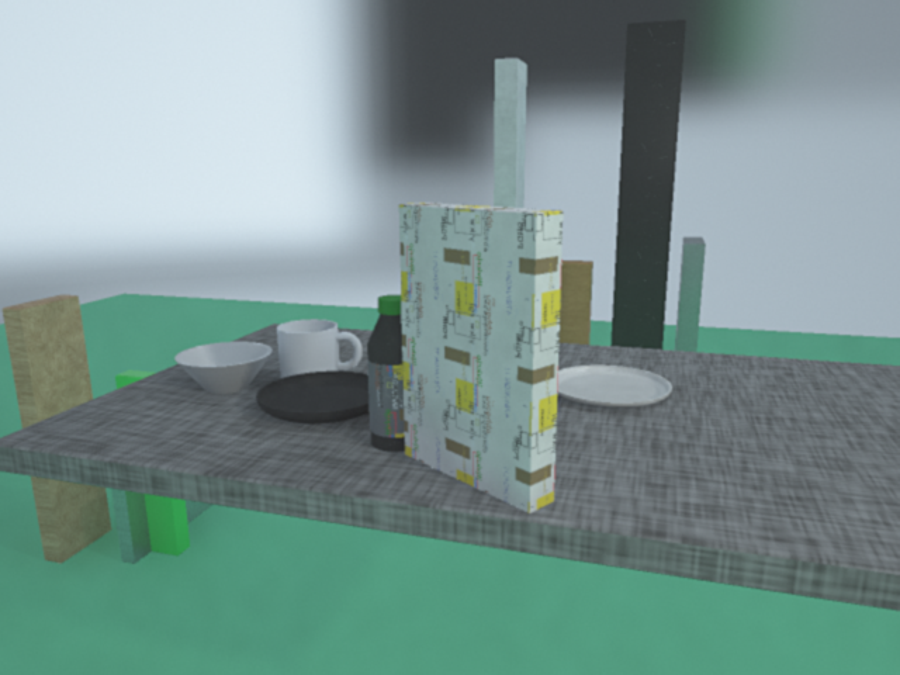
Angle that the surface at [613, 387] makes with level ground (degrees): 0
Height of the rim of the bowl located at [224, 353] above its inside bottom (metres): 0.037
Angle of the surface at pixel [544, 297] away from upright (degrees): 0
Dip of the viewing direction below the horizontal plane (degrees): 14
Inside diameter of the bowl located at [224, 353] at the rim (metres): 0.103
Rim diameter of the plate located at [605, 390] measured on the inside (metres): 0.137
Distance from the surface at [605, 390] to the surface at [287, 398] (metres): 0.367
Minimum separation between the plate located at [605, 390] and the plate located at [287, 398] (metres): 0.186
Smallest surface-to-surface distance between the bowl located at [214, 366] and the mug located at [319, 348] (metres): 0.008
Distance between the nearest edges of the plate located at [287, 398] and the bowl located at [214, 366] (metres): 0.030
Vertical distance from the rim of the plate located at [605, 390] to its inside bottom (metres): 0.009
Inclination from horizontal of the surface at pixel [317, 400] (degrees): 0
